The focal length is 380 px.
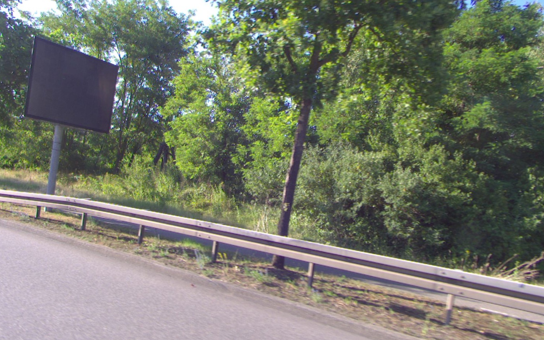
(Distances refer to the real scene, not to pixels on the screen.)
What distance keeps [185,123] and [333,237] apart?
33.0 feet

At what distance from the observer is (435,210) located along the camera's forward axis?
10.5m

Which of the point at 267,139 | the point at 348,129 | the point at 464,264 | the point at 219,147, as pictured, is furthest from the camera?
the point at 219,147

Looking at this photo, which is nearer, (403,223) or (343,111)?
(343,111)

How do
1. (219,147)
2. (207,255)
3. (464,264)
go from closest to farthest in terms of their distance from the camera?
(207,255) < (464,264) < (219,147)

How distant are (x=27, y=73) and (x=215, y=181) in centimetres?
887

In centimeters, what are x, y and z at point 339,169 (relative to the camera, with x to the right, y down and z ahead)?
(225, -1, 1304)

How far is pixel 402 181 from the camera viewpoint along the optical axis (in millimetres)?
10342

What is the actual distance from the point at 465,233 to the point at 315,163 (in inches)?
191

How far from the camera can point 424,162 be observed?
11447 mm

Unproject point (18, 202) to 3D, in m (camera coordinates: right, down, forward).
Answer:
(-6.76, 0.81, 9.76)

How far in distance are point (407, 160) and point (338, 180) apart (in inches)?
86.8

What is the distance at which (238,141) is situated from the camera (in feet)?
68.9

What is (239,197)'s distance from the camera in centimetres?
1820

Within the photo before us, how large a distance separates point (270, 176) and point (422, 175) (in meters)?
5.45

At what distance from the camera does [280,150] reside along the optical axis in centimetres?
1541

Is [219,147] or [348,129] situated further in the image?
[219,147]

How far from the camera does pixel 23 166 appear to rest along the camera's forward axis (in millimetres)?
31775

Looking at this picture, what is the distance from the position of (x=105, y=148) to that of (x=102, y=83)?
22528 mm

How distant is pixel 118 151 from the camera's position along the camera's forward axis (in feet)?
97.4

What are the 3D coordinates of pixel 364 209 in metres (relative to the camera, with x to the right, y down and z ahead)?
(2.87, 1.18, 12.03)

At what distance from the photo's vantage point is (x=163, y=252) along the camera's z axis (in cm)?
755

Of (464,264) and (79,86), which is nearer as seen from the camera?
(464,264)
